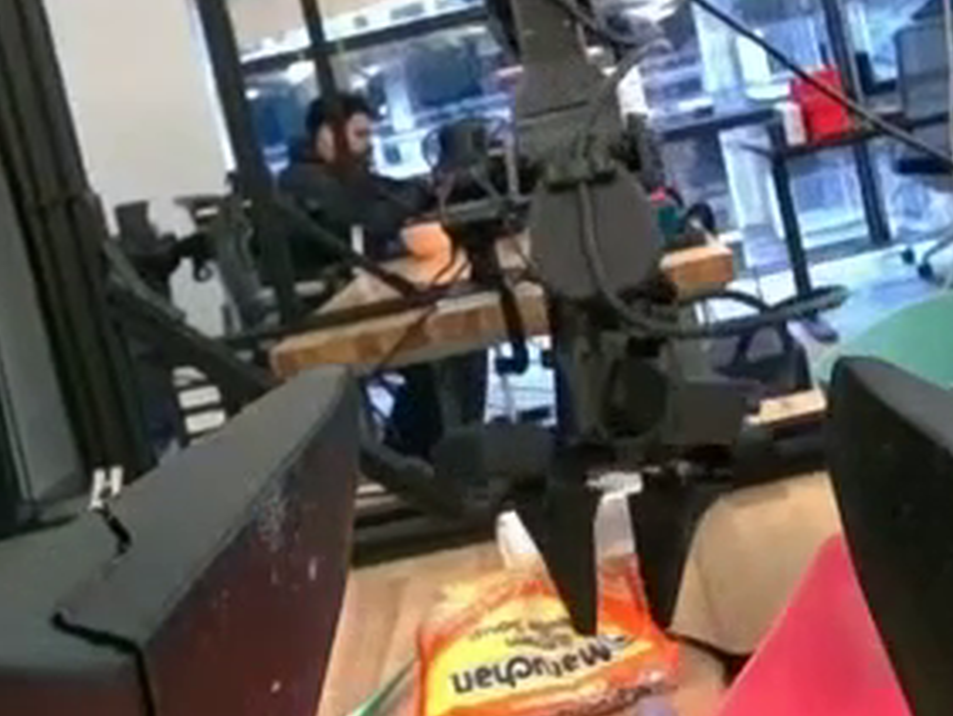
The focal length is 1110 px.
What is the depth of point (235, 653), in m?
0.072
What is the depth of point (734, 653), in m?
0.547
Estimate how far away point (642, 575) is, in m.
0.578
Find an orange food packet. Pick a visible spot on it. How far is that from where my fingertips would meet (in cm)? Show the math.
Where the fingertips would meet: at (619, 422), depth ≈ 10.9 cm
Orange food packet: at (520, 676), depth ≈ 52.3 cm
Ahead = object depth - fingertip depth = 52.3 - 10.9 = 41.4 cm
Right of the fingertips ≈ -0.7 cm
Down from the fingertips ≈ 19.1 cm
Total distance = sqrt(ahead^2 + right^2 + down^2) = sqrt(41.4^2 + (-0.7)^2 + 19.1^2) = 45.6 cm
